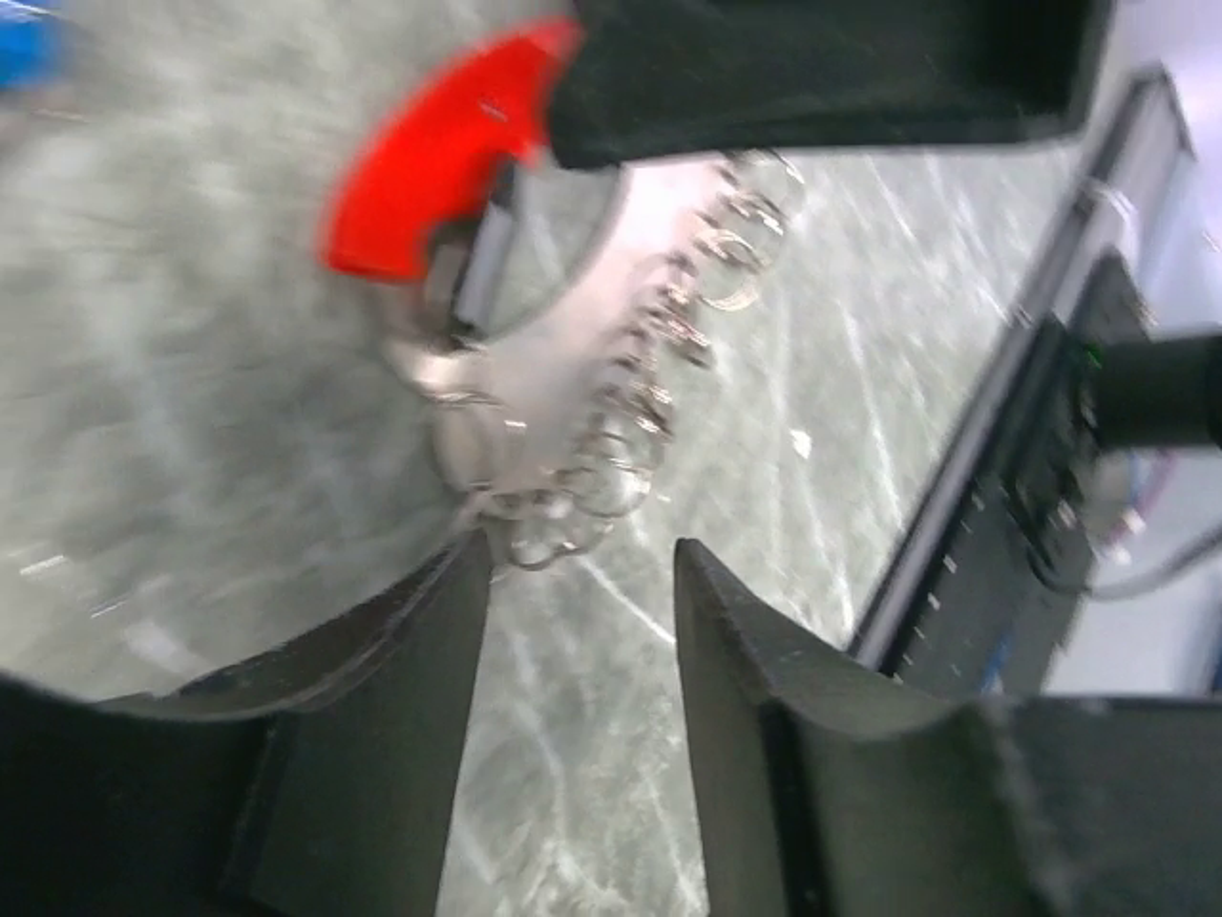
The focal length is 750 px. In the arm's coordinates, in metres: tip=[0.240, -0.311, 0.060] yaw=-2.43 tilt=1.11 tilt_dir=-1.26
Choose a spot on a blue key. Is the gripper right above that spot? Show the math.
Blue key: at (31, 62)
Spot straight below the gripper: (465, 545)
Offset right in the image ≈ -0.092 m
Offset up in the image ≈ 0.086 m
Image right, in the arm's axes = (cos(yaw), sin(yaw)) = (cos(-2.43), sin(-2.43)) = (-0.757, -0.653)
Image up, in the arm's axes = (-sin(yaw), cos(yaw)) = (0.653, -0.757)
Move = offset right × image right + offset up × image up = -0.092 × (-0.757, -0.653) + 0.086 × (0.653, -0.757) = (0.126, -0.005) m
Goal = tip + move = (0.240, -0.311) + (0.126, -0.005) = (0.366, -0.316) m
Distance to move = √(0.126² + (-0.005)²) = 0.126 m
Lined up (within 0.02 m)? 0.126 ≥ 0.02, so no
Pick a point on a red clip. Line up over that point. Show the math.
Red clip: at (422, 176)
Spot straight below the gripper: (465, 545)
Offset right in the image ≈ -0.020 m
Offset up in the image ≈ 0.085 m
Image right, in the arm's axes = (cos(yaw), sin(yaw)) = (cos(-2.43), sin(-2.43)) = (-0.757, -0.653)
Image up, in the arm's axes = (-sin(yaw), cos(yaw)) = (0.653, -0.757)
Move = offset right × image right + offset up × image up = -0.020 × (-0.757, -0.653) + 0.085 × (0.653, -0.757) = (0.071, -0.051) m
Goal = tip + move = (0.240, -0.311) + (0.071, -0.051) = (0.311, -0.362) m
Distance to move = √(0.071² + (-0.051)²) = 0.087 m
Lined up already (within 0.02 m)? 0.087 ≥ 0.02, so no
